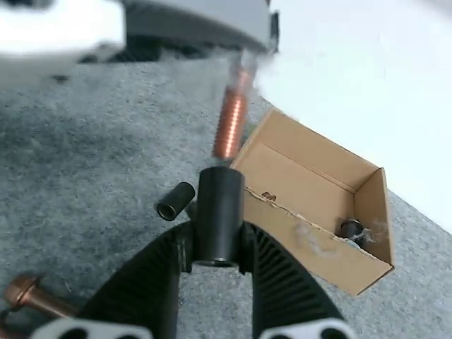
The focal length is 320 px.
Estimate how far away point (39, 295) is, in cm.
17.8
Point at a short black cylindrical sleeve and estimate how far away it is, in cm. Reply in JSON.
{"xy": [220, 212], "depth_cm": 12.6}
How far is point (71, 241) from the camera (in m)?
0.214
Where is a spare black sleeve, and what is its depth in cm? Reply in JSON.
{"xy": [175, 201], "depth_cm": 25.6}
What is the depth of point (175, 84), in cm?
42.6
